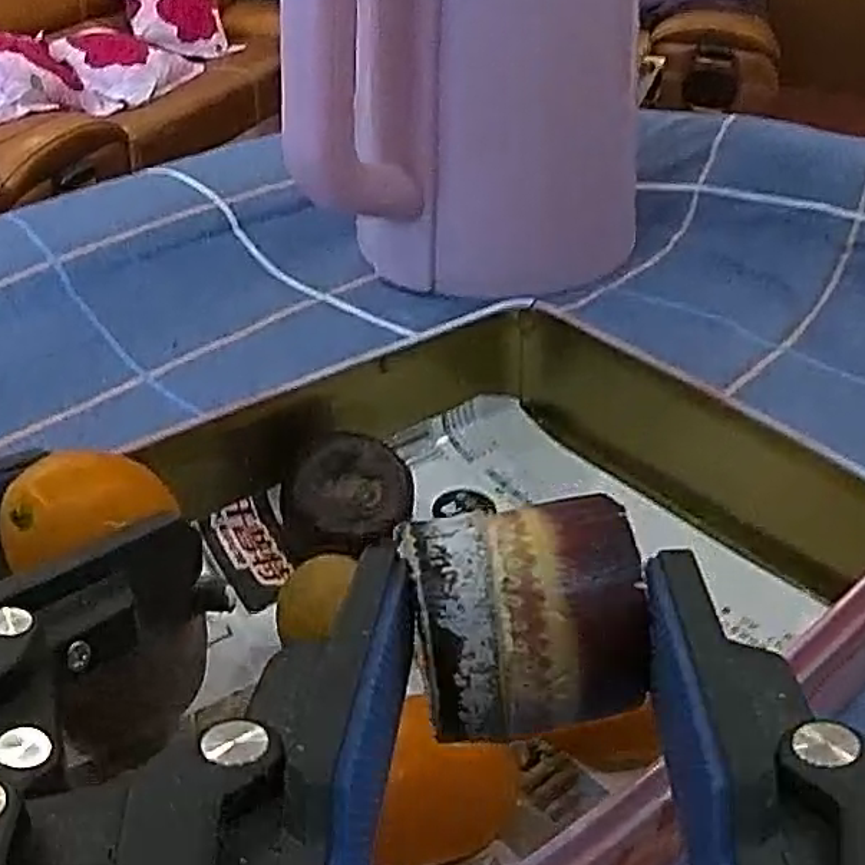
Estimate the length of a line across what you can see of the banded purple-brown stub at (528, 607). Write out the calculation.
Real size ≈ 3.0 cm
Opposite edges: (512, 509), (550, 730)
Size in pixels = √((550 − 512)² + (730 − 509)²) = 224 px
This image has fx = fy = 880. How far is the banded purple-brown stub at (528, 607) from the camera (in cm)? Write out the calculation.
Depth = focal length × real size / size in pixels = 880 × 3.0 / 224 = 11.8 cm
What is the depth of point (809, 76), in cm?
403.9
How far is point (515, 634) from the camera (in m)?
0.11
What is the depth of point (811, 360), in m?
0.34
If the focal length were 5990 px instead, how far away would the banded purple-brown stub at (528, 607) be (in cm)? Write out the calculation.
Depth = focal length × real size / size in pixels = 5990 × 3.0 / 224 = 80.2 cm
